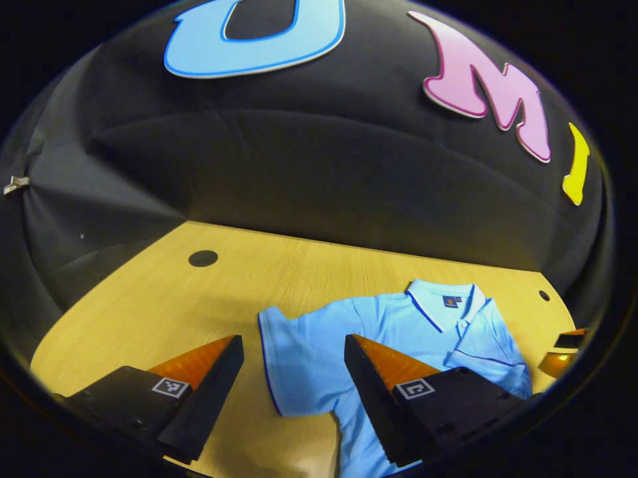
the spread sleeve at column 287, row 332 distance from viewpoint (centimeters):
21.7
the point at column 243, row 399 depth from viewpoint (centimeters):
13.6
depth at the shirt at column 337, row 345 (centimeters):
21.8
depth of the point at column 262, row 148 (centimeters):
28.1
